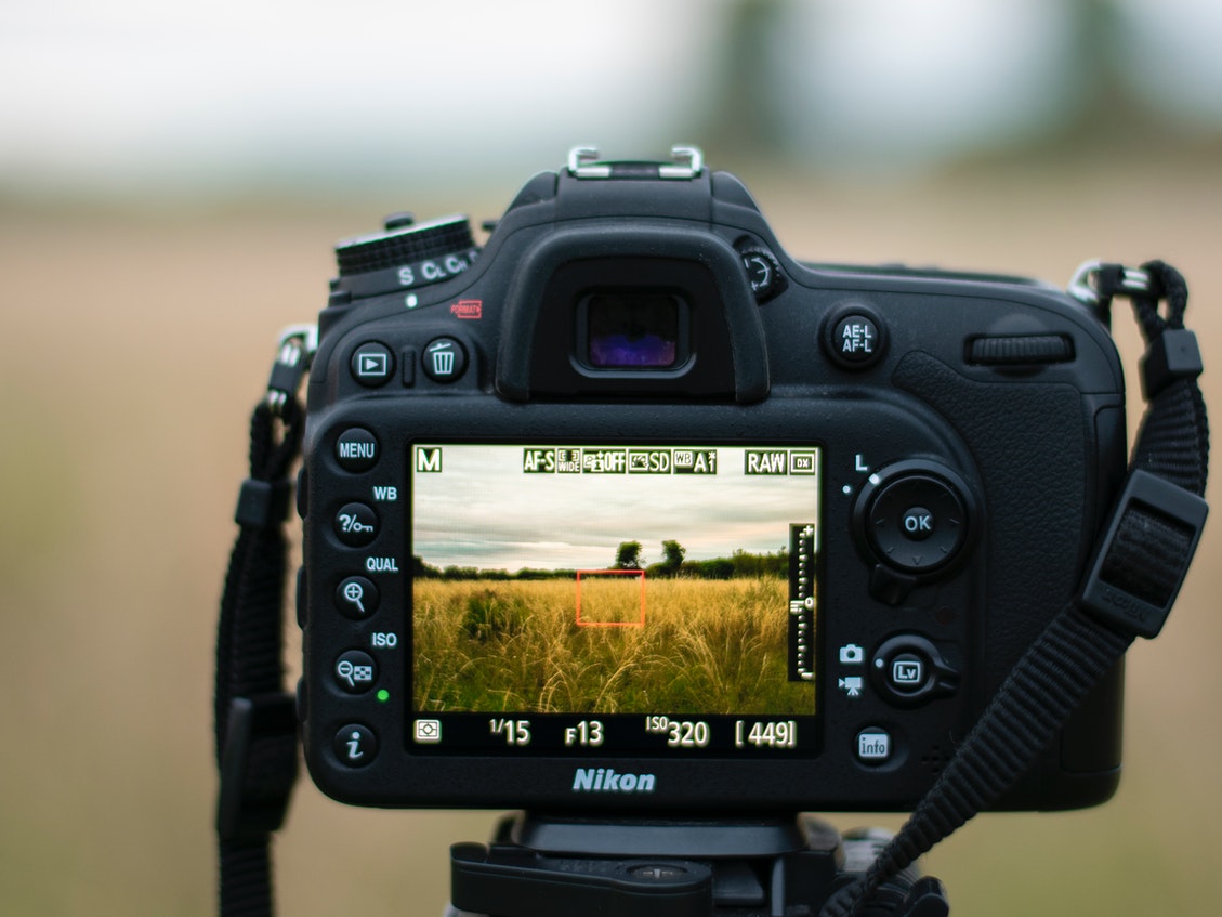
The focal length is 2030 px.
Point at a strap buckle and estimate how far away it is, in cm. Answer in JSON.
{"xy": [1144, 554], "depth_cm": 33.4}
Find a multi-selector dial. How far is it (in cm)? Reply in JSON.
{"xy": [915, 518], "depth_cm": 33.5}
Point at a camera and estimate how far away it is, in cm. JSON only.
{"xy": [684, 509], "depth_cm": 33.3}
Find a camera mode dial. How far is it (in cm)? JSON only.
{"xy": [405, 254], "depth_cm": 34.7}
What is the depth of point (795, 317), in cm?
34.1
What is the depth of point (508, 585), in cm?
33.5
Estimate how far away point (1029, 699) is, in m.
0.334
